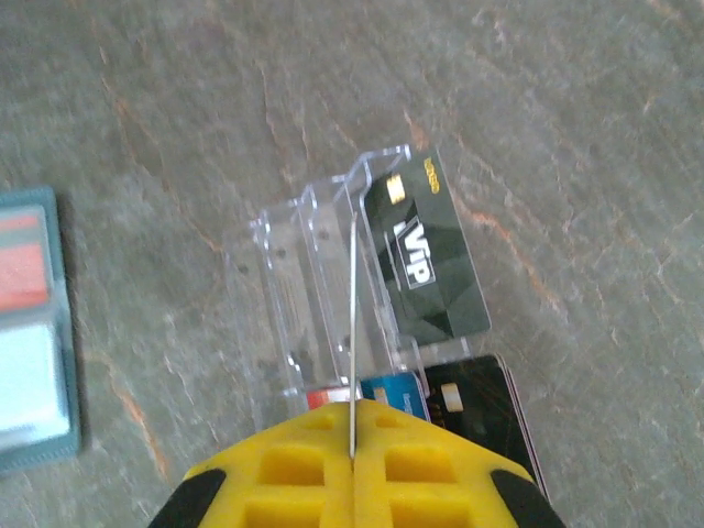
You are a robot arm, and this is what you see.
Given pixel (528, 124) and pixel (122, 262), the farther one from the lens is pixel (528, 124).
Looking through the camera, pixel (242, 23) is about 0.32 m away.
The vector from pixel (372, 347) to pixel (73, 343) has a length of 0.18 m.
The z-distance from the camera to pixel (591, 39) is 0.37 m.
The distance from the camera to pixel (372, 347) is 0.22 m.
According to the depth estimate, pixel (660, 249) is 0.33 m from the camera.
